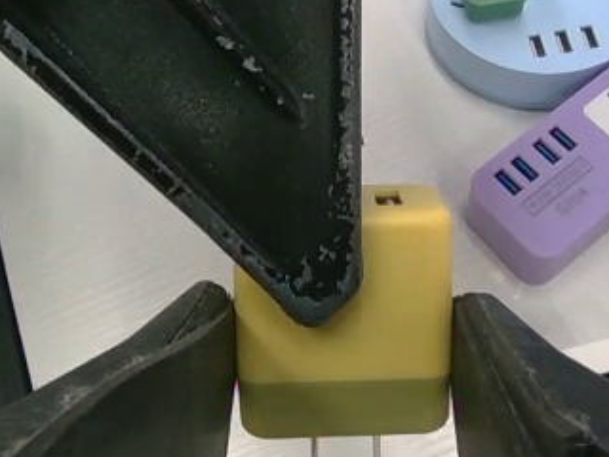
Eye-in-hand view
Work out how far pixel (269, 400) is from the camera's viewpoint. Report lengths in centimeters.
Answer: 13.8 cm
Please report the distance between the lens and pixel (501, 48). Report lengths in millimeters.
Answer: 327 mm
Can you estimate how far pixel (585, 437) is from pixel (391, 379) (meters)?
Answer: 0.063 m
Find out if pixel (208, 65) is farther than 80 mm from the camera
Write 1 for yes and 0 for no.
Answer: 1
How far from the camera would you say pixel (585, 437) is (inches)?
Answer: 2.9 in
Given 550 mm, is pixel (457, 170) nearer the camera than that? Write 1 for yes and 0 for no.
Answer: 1
